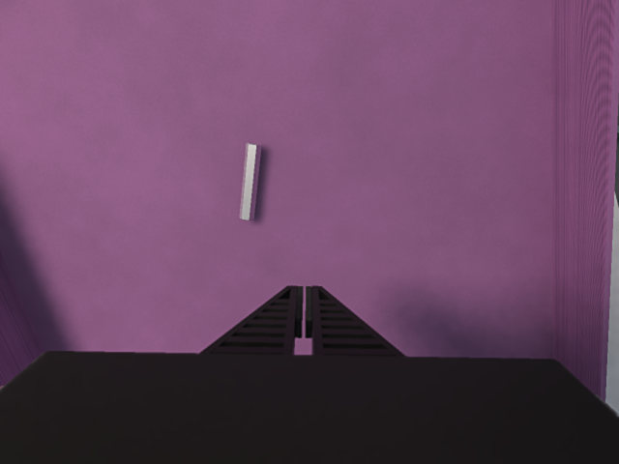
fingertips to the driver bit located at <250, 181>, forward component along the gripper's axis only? 0.060 m
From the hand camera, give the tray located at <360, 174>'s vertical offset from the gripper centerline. 0.036 m up
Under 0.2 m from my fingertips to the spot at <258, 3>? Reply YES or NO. YES
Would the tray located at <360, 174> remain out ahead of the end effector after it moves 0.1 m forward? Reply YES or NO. NO
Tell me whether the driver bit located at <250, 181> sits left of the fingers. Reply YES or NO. YES
